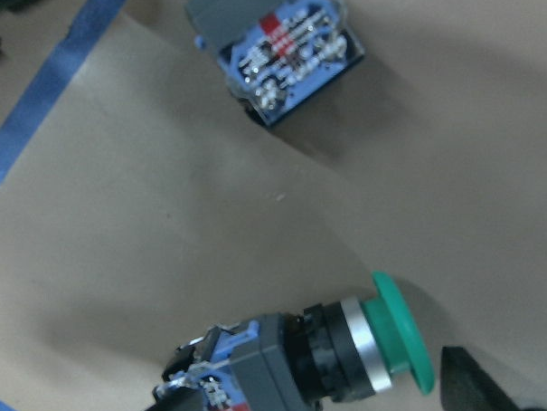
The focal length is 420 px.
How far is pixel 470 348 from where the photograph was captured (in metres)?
0.15

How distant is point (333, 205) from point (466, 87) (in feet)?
0.20

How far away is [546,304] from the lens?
0.15 metres

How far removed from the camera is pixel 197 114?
14.0 centimetres

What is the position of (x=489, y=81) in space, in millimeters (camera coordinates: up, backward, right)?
(42, -141, 73)

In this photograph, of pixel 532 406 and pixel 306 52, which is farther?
pixel 532 406

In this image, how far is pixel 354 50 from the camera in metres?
0.12

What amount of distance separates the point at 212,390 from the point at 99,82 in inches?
4.04

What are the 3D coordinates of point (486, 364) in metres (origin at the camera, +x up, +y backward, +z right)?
(-0.058, -0.152, 0.078)

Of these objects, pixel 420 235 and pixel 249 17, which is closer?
pixel 249 17

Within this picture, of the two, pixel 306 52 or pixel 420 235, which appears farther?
pixel 420 235

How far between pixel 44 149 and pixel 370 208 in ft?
0.37

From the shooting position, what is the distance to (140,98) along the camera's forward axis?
13.9cm

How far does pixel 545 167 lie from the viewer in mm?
145

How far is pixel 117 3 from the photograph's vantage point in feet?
0.45

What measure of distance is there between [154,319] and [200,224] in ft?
0.12

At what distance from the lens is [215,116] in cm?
14.0

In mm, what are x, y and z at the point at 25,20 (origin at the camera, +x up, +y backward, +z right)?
(60, -136, -80)

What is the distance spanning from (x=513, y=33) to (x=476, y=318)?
0.10m

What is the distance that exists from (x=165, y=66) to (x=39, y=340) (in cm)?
10.5

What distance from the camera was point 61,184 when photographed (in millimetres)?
142
